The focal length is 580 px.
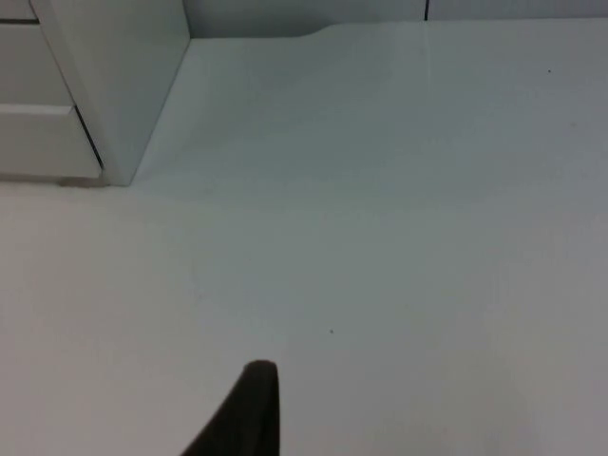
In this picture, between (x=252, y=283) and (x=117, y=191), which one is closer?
(x=252, y=283)

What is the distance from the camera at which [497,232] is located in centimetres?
49.6

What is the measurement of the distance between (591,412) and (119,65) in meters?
0.474

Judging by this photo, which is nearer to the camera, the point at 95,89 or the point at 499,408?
the point at 499,408

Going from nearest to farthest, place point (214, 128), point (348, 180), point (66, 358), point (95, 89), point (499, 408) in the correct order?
point (499, 408), point (66, 358), point (95, 89), point (348, 180), point (214, 128)

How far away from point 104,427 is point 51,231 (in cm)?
20.6

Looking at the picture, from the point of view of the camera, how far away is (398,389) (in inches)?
16.21

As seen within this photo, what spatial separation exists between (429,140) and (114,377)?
0.364m

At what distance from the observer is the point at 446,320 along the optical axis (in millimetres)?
444

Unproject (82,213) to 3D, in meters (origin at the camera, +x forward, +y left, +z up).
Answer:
(0.542, 0.205, 0.029)

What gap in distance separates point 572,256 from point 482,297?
0.285ft

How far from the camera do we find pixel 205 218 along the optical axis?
0.528 meters

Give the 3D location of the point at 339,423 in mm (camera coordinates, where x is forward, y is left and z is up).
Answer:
(398, -25, -123)

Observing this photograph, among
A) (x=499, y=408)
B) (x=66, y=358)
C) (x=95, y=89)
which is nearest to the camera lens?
(x=499, y=408)

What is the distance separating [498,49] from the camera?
0.665 m

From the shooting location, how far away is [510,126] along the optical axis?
580 millimetres

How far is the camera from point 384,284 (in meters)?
0.469

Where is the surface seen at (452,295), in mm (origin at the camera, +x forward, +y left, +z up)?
(458, -118, -41)

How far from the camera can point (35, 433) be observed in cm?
40.8

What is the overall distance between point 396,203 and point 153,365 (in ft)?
0.823

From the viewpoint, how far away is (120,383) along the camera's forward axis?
428 millimetres

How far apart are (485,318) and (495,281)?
0.121 feet
